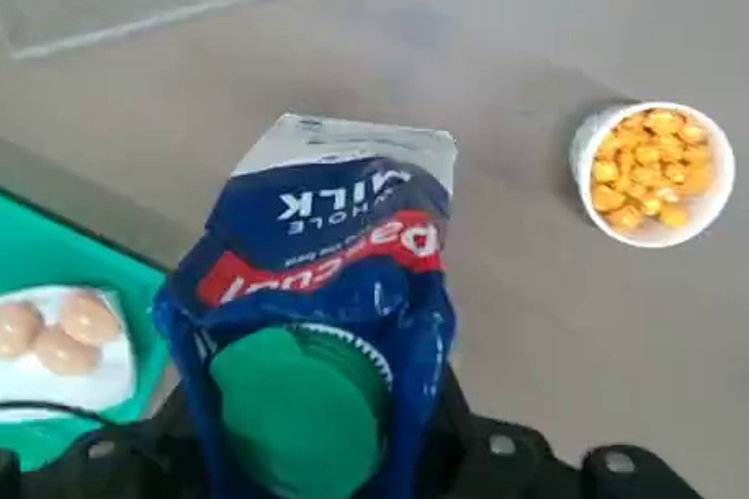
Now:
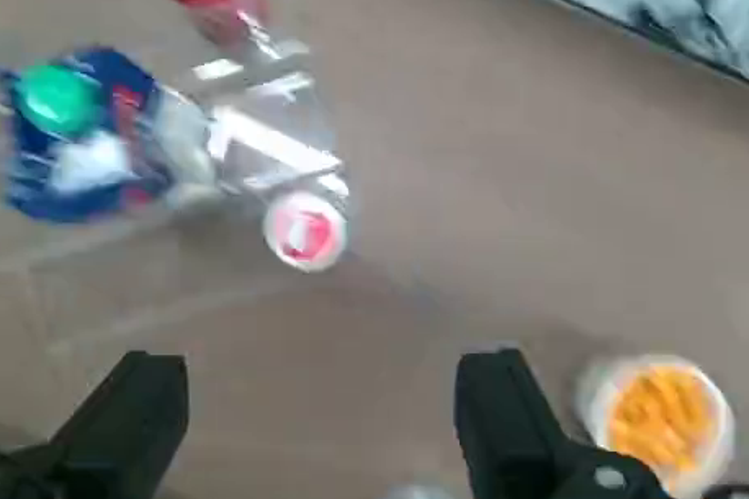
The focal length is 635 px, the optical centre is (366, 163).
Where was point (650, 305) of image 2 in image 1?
[665, 54]
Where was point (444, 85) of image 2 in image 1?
out of view
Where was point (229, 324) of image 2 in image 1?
[198, 42]
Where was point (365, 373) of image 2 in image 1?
[340, 105]
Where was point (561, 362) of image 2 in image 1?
[555, 110]
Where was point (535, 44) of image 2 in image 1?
out of view
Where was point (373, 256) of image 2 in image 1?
out of view
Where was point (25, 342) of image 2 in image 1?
out of view
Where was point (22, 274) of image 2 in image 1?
out of view
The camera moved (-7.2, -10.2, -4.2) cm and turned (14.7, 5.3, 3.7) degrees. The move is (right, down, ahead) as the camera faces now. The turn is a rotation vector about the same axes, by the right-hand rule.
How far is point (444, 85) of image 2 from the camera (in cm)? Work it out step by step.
In image 1: out of view, so can't triangulate
Estimated depth ≈ 59.8 cm
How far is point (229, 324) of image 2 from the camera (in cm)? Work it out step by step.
In image 1: (198, 42)
Lens distortion: small
Without the rotation = (198, 42) rotated by (-14.7, -5.3, -3.7) degrees = (134, 218)
Parallax in y = 218 − 324 = -106 px
Pixels from centre = 218 − 163 = 55 px
Depth = (focal length × move down − pixels from centre × move ahead) / parallax = (635 × (-10.2) − 55 × (-4.2)) / (-106) = (-6477 − (-231)) / (-106) = -6246 / (-106) = 58.9 cm
